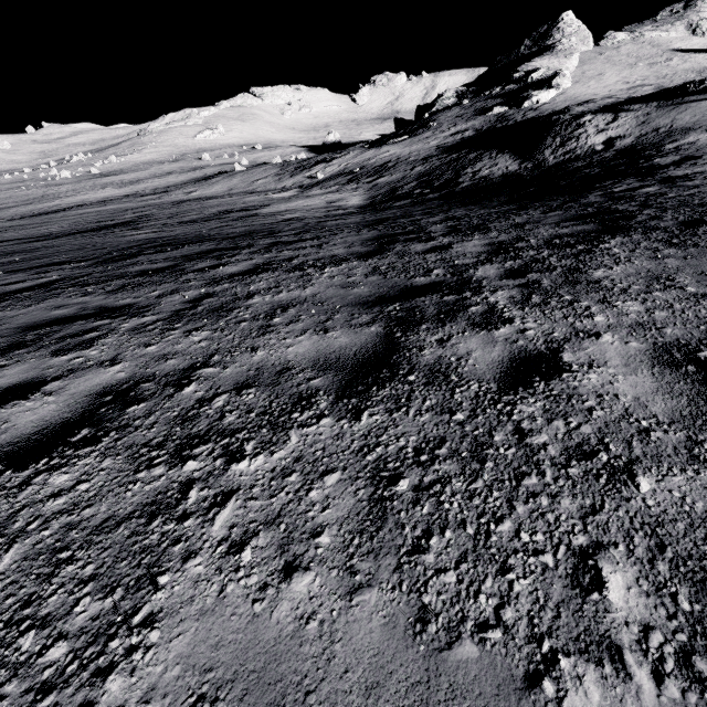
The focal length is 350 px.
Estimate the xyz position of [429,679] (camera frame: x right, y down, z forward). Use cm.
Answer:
(24, 101, 110)

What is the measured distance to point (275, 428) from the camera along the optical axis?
87.7 inches

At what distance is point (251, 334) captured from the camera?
11.5 feet

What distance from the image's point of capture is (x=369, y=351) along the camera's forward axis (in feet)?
9.76

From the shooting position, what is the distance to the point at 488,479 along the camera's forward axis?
173 centimetres

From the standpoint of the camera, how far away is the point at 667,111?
21.1 metres

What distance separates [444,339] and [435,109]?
68.6m

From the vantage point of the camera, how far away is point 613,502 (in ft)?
5.11

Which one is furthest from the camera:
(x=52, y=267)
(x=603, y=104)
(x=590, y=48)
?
(x=590, y=48)

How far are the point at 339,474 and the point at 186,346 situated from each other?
229cm

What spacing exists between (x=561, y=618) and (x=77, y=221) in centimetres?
3299

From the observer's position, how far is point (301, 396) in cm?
251

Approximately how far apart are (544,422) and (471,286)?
2.45m

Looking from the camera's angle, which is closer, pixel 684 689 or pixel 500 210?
pixel 684 689

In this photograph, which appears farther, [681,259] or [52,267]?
[52,267]

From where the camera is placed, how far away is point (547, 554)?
4.57ft

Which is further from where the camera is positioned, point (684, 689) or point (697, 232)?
point (697, 232)

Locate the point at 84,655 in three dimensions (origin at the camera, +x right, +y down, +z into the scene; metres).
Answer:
(-0.94, 1.06, 1.24)

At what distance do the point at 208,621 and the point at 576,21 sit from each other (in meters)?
87.6

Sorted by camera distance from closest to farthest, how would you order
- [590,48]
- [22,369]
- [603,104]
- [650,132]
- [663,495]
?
[663,495], [22,369], [650,132], [603,104], [590,48]

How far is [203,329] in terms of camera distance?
372 cm

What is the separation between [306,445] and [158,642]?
3.39 feet

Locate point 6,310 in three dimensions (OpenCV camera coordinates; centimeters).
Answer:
(-499, -61, 508)
